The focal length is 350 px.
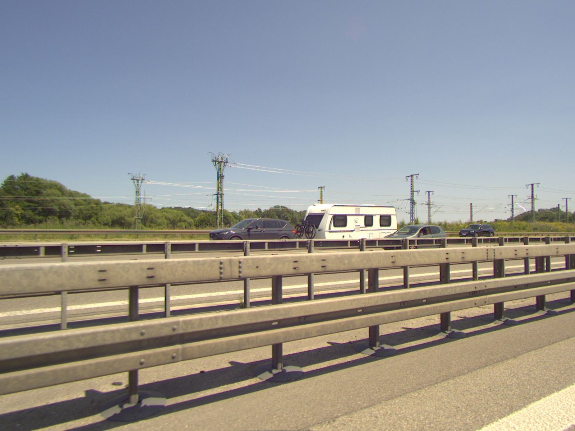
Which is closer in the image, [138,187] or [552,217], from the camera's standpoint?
[138,187]

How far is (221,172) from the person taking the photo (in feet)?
170

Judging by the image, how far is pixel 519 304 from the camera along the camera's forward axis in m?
6.66

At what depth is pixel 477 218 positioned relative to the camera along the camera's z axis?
5477 centimetres

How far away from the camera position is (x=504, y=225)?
5802 cm

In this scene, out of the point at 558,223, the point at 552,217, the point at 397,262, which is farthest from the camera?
the point at 552,217

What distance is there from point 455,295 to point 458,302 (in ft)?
0.35

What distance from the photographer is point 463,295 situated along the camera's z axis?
4548mm

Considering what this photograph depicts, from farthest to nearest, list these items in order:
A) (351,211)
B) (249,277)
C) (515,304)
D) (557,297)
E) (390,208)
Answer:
(390,208) → (351,211) → (557,297) → (515,304) → (249,277)

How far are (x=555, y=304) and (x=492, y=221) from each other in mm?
57091

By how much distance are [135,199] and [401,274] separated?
6954 centimetres

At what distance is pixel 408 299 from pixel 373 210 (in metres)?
18.4

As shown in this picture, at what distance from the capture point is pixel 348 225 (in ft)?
68.3

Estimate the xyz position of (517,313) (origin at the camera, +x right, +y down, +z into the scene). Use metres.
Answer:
(3.80, 1.56, 5.96)

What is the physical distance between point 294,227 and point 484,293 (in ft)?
48.0

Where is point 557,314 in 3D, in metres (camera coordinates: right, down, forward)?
(4.34, 1.54, 5.81)

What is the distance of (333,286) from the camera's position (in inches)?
327

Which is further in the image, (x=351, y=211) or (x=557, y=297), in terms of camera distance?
(x=351, y=211)

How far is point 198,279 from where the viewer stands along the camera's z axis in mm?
2851

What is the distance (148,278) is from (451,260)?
3.85m

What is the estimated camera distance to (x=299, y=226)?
63.2ft

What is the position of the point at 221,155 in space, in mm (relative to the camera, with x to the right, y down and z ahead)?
(-9802, -8584, 52445)

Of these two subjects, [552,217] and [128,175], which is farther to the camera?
[552,217]
